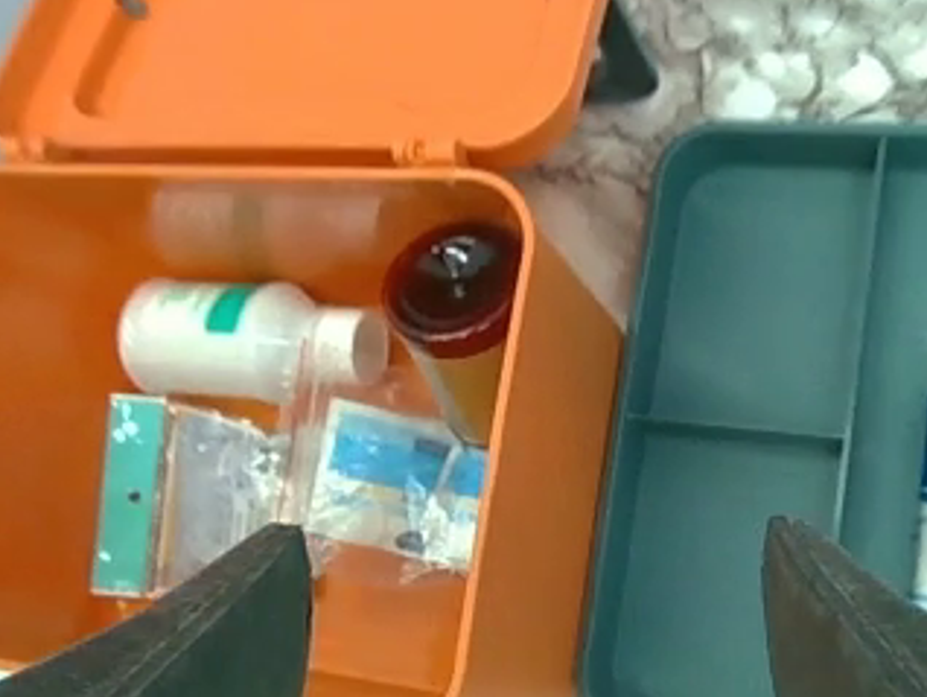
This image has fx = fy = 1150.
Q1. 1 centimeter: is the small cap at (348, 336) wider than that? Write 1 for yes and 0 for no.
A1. 1

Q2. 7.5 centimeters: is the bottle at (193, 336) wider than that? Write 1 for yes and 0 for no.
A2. 0

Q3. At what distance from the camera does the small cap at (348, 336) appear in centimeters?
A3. 41.7 centimeters

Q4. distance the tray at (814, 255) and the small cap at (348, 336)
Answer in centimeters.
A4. 17.1 centimeters

